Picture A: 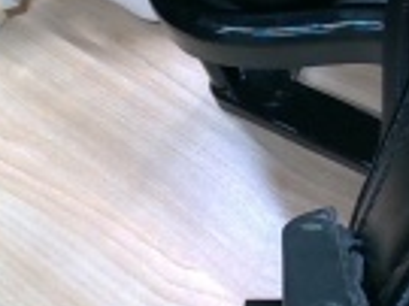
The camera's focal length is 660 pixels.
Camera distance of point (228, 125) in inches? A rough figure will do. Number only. 15
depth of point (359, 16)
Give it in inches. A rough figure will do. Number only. 10
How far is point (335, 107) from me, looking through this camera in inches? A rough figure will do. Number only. 14
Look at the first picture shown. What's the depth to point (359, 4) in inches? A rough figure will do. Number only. 10
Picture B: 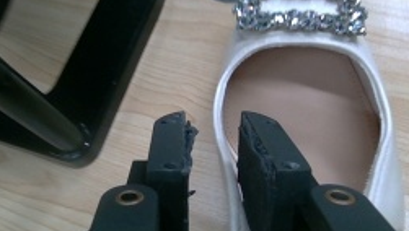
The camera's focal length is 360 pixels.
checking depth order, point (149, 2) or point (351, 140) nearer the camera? point (351, 140)
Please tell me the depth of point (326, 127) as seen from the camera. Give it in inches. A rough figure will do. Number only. 7
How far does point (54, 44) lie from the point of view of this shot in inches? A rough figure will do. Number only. 9
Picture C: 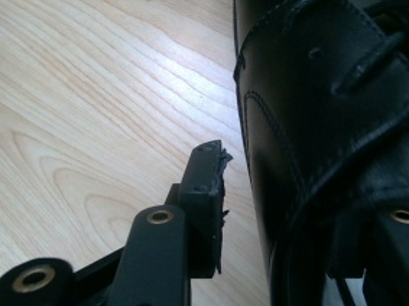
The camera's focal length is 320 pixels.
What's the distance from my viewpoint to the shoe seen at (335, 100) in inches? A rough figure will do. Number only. 3
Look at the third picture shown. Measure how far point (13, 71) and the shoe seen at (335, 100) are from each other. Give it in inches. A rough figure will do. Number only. 9
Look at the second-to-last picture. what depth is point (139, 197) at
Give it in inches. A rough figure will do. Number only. 3
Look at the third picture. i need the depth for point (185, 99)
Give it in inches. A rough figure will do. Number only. 8
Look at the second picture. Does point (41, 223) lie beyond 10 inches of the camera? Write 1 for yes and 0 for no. 0
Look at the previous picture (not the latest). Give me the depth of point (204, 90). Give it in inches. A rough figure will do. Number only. 8
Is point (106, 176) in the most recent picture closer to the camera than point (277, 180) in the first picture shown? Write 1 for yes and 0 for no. 1
